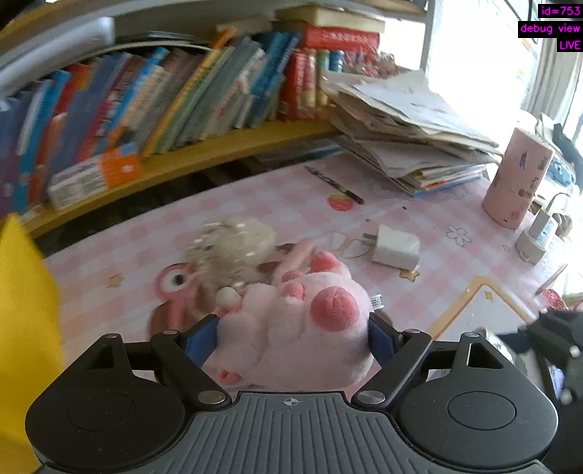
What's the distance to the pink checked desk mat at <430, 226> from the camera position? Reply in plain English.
Its depth is about 34.6 centimetres.
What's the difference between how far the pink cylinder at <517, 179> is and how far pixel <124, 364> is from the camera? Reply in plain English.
24.0 centimetres behind.
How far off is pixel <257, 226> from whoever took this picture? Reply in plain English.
27.9 centimetres, roughly.
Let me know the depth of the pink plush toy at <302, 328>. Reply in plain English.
Roughly 11.5 centimetres from the viewpoint.
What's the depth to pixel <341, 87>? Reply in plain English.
The camera is 35.8 centimetres from pixel <341, 87>.
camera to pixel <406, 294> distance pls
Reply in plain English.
Roughly 26.5 centimetres.
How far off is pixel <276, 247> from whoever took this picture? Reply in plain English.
It's roughly 30.3 centimetres from the lens.
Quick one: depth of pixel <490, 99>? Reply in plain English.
Pixel <490, 99> sits about 40.5 centimetres away.
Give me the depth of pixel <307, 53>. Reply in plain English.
Roughly 44.0 centimetres from the viewpoint.
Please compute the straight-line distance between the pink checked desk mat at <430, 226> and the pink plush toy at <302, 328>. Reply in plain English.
About 30.6 centimetres, straight-line.
